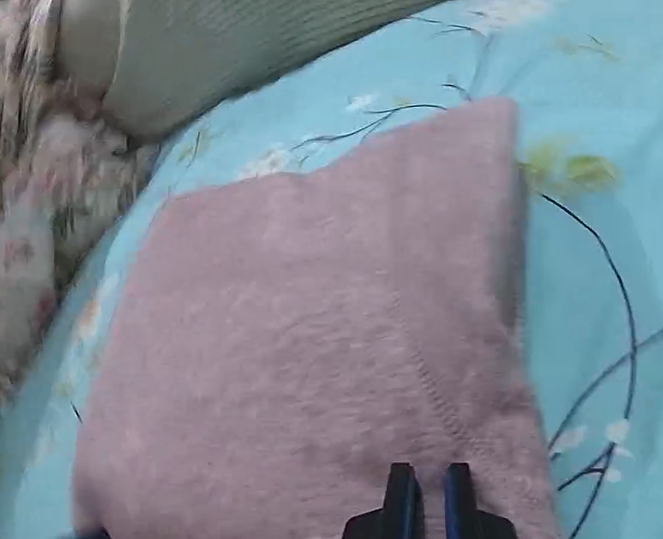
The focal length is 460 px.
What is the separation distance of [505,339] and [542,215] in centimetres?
7.1

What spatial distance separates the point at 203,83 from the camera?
0.519 metres

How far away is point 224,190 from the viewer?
282mm

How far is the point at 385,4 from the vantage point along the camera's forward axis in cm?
37.1

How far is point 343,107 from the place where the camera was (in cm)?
35.0

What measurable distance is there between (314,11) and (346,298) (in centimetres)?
35.7

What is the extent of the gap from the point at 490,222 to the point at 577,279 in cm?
3.8

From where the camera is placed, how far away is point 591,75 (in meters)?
0.212

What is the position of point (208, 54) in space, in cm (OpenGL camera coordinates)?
(-15.1, 25.1, -48.3)

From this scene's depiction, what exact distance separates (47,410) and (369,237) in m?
0.370

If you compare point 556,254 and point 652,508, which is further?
point 556,254

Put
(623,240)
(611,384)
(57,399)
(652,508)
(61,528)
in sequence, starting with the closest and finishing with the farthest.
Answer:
(652,508) < (611,384) < (623,240) < (61,528) < (57,399)

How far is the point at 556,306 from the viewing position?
14.6 centimetres

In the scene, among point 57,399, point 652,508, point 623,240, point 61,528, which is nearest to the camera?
point 652,508

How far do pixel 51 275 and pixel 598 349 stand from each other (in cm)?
64.1

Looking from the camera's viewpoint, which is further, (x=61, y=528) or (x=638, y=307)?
(x=61, y=528)

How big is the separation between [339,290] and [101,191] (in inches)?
21.65

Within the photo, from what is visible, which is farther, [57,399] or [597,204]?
[57,399]

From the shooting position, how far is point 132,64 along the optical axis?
53.0cm

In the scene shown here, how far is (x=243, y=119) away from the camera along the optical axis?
44.9cm

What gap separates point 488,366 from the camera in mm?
124

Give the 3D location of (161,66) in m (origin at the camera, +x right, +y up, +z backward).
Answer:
(-0.223, 0.261, -0.517)

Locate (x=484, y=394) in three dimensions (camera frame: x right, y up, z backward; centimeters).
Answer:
(4.2, -3.4, -11.9)
